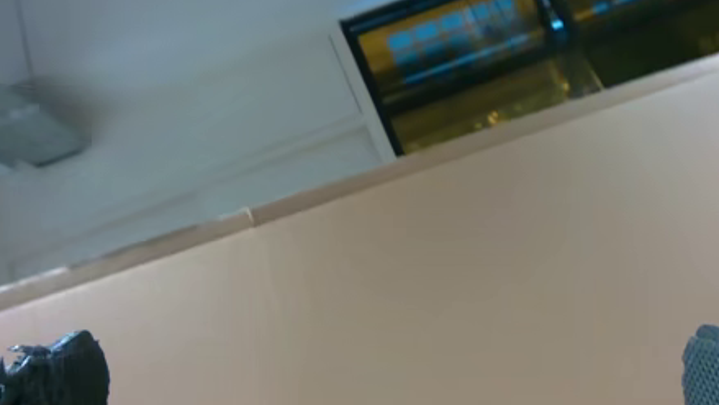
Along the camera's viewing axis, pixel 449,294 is 2.7 feet out.
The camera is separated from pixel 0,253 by 8.9 feet.
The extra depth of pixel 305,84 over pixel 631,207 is 6.1 feet.
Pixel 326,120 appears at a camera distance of 8.6 feet.
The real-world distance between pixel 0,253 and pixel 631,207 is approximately 9.4 feet.
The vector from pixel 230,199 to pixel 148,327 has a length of 6.1 feet.
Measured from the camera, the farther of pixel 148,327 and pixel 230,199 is pixel 230,199.
